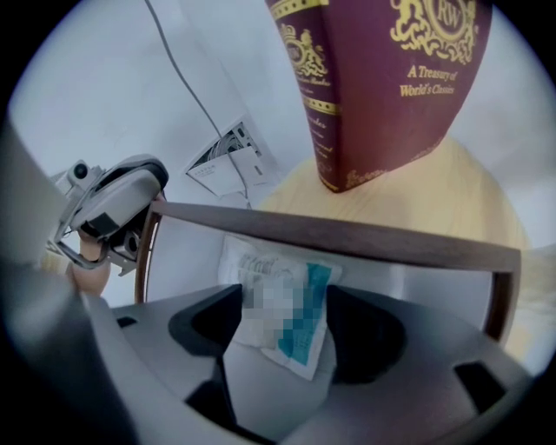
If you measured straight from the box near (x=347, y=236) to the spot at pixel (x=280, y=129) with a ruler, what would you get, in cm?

56.1cm

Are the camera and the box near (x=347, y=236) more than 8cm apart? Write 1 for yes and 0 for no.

0

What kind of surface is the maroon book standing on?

It is standing on a light wood-coloured surface with a rounded edge.

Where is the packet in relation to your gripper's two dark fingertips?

The packet is between your two dark fingertips.

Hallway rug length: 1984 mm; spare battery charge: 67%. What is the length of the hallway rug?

1984 mm

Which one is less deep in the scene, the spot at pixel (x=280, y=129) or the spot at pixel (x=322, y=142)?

The spot at pixel (x=322, y=142)

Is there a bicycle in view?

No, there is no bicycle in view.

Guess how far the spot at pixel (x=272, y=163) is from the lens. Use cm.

61.4cm

